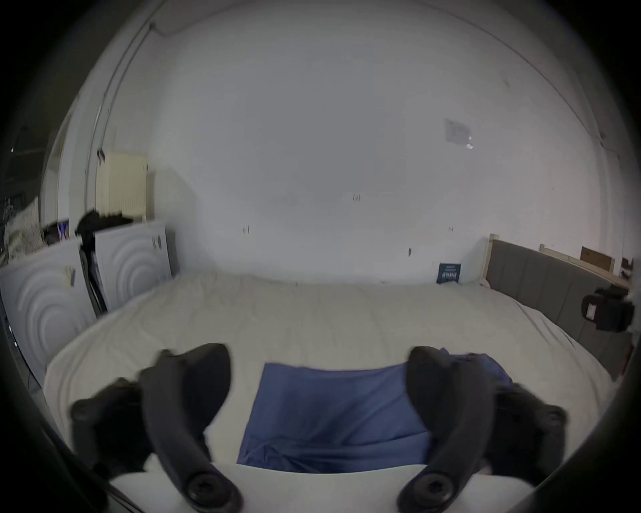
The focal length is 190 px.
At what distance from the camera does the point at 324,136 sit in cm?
93.4

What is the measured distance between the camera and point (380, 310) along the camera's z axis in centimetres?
72.6

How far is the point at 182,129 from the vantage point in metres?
0.95

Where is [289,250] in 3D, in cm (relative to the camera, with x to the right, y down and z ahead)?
(-18.6, -4.2, 110.7)

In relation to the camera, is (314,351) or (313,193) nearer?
(314,351)

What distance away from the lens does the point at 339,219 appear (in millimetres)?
1044

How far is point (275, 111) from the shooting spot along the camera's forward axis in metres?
0.90

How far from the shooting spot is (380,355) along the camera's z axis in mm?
469

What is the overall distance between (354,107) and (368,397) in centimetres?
129.8

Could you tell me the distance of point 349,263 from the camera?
1.10 metres

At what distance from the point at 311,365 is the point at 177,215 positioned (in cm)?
136.0

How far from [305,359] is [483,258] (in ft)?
4.28

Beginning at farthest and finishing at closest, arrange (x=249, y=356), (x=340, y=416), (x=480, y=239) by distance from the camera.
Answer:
(x=480, y=239) > (x=249, y=356) > (x=340, y=416)

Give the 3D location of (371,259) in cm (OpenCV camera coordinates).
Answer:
(29.4, 1.3, 108.3)

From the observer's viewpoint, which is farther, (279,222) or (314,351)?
(279,222)

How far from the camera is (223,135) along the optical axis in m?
0.96

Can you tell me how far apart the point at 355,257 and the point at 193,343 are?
0.90 m

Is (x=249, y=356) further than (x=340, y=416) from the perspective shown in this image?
Yes

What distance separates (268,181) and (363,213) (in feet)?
1.88

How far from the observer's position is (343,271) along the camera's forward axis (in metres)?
1.11

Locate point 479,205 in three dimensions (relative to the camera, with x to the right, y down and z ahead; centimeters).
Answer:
(104.6, -34.5, 94.2)

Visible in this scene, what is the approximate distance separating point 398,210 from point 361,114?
60.7 centimetres

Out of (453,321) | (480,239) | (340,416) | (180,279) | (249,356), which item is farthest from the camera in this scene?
(480,239)
